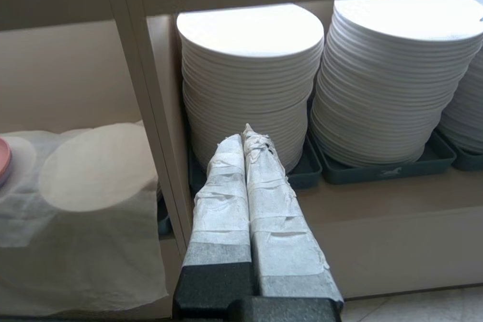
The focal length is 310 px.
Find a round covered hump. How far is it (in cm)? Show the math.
Position in the image: (268, 31)
Opposite edges: (185, 38), (322, 27)
Size in pixels = sqrt((322 - 185)^2 + (38 - 27)^2) = 137 px
True size ≈ 21.6 cm
Depth = focal length * true size / size in pixels = 310 * 21.6 / 137 = 48.9 cm
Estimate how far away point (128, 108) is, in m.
0.756
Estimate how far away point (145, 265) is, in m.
0.567
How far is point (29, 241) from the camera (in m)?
0.528
